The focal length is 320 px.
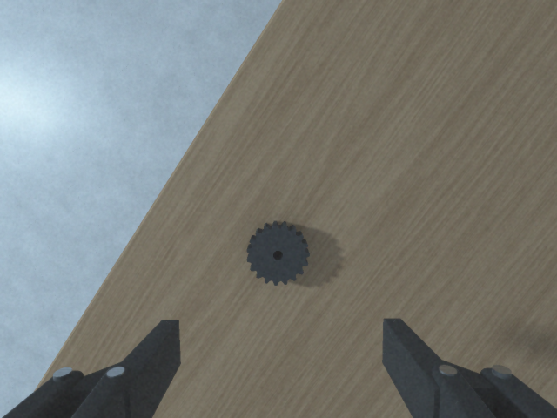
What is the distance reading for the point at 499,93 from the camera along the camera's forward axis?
0.231 m

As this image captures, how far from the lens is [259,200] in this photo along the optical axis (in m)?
0.240

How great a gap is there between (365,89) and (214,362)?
9.30 inches

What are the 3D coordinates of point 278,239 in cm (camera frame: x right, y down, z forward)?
(0.0, 2.1, 22.9)

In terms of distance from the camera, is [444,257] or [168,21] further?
[168,21]

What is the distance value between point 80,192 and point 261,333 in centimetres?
78.3

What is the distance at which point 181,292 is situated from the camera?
0.816ft

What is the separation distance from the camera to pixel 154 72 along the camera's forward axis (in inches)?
31.57

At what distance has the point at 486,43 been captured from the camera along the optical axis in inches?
8.91

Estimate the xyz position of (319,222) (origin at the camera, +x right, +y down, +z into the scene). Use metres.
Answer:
(0.031, 0.010, 0.242)

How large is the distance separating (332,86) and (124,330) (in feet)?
0.790

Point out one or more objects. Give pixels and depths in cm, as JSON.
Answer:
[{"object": "gear", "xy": [278, 262], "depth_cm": 23.1}]

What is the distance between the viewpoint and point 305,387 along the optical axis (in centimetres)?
26.1

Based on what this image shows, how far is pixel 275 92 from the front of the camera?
0.229 m

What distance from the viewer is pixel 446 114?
233 millimetres

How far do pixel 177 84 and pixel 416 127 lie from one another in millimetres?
716

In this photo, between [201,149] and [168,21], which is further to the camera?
[168,21]
